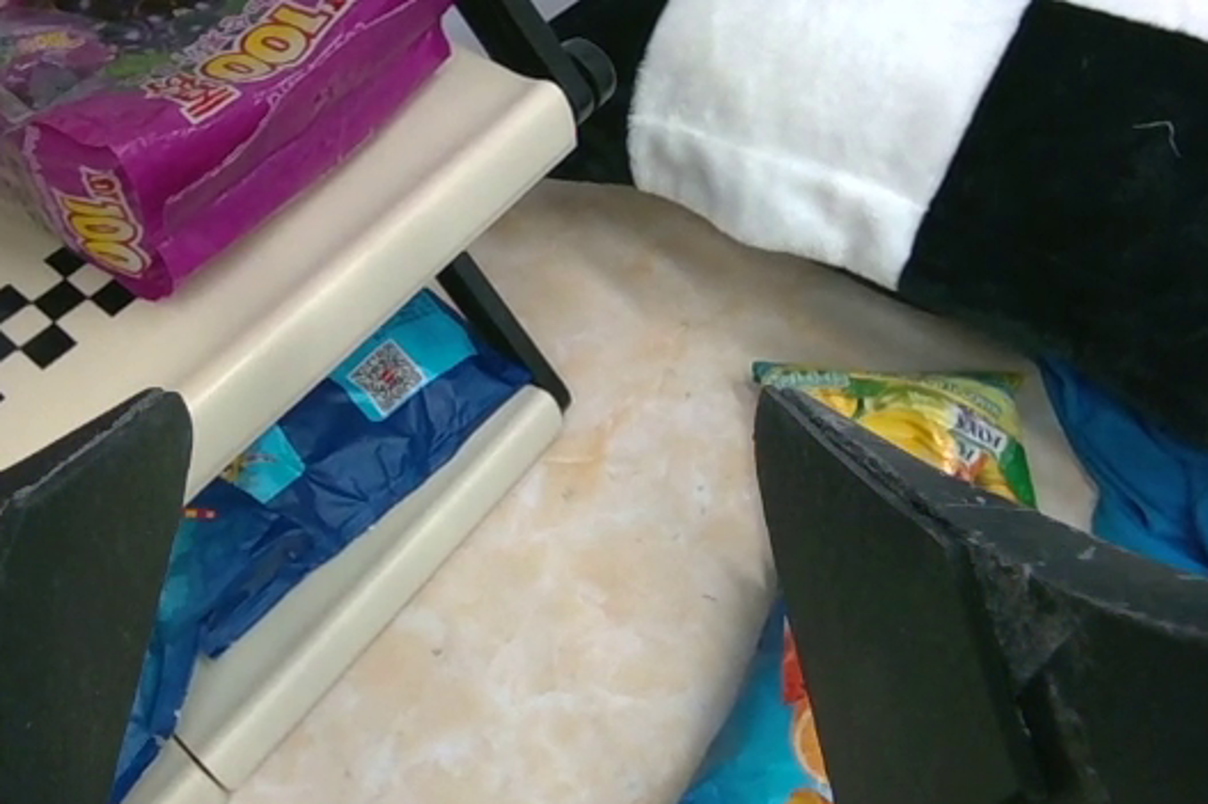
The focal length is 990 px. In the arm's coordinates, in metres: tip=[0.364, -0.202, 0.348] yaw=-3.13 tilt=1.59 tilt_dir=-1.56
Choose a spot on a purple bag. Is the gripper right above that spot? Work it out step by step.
Purple bag: pixel (140, 37)
Going straight down, the gripper lands at: (496, 665)
Offset right in the image ≈ -0.097 m
Offset up in the image ≈ 0.159 m
Image right, in the arm's axes = (cos(yaw), sin(yaw)) = (cos(-3.13), sin(-3.13)) = (-1.000, -0.012)
Image up, in the arm's axes = (-sin(yaw), cos(yaw)) = (0.012, -1.000)
Move = offset right * image right + offset up * image up = -0.097 * (-1.000, -0.012) + 0.159 * (0.012, -1.000) = (0.099, -0.158) m
Goal = tip + move = (0.364, -0.202) + (0.099, -0.158) = (0.463, -0.360) m
Length of the move = sqrt(0.099^2 + (-0.158)^2) = 0.186 m
Lined up (within 0.02 m)? 0.186 >= 0.02, so no
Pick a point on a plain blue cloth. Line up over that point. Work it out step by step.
Plain blue cloth: pixel (1193, 511)
Going straight down, the gripper lands at: (496, 665)
Offset right in the image ≈ 0.309 m
Offset up in the image ≈ 0.129 m
Image right, in the arm's axes = (cos(yaw), sin(yaw)) = (cos(-3.13), sin(-3.13)) = (-1.000, -0.012)
Image up, in the arm's axes = (-sin(yaw), cos(yaw)) = (0.012, -1.000)
Move = offset right * image right + offset up * image up = 0.309 * (-1.000, -0.012) + 0.129 * (0.012, -1.000) = (-0.307, -0.133) m
Goal = tip + move = (0.364, -0.202) + (-0.307, -0.133) = (0.057, -0.335) m
Length of the move = sqrt((-0.307)^2 + (-0.133)^2) = 0.335 m
Lined up before the move (within 0.02 m)? 0.335 >= 0.02, so no
